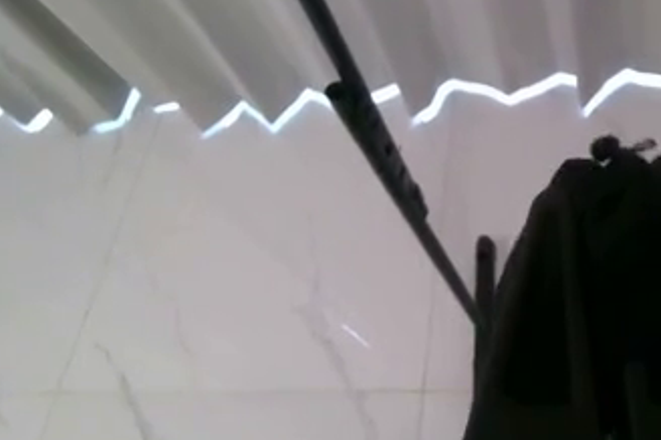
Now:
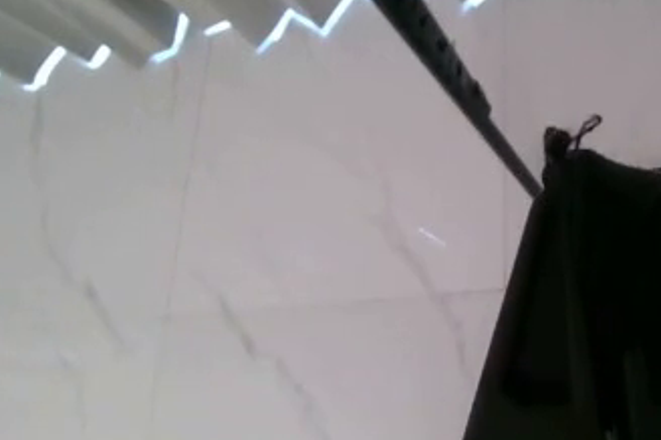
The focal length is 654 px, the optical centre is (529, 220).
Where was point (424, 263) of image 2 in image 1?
[343, 358]
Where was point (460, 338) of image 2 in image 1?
[371, 438]
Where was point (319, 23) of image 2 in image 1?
[270, 118]
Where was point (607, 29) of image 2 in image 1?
[545, 150]
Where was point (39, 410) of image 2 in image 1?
out of view
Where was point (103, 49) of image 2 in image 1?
[45, 113]
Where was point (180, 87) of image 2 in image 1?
[118, 160]
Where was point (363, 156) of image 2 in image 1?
[296, 246]
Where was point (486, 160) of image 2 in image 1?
[418, 261]
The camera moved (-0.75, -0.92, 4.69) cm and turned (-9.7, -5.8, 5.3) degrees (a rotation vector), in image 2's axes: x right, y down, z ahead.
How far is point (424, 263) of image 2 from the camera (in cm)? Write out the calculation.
In image 1: (343, 358)
Lens distortion: small
Without the rotation = (343, 358) rotated by (9.7, 5.8, -5.3) degrees = (424, 256)
Disparity in y = 256 - 263 = -7 px, too small to triangulate
Depth ≈ 131.1 cm
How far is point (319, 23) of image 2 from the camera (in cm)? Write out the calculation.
In image 1: (270, 118)
Lens distortion: small
Without the rotation = (270, 118) rotated by (9.7, 5.8, -5.3) degrees = (322, 28)
Disparity in y = 28 - 23 = 5 px, too small to triangulate
Depth ≈ 155.2 cm
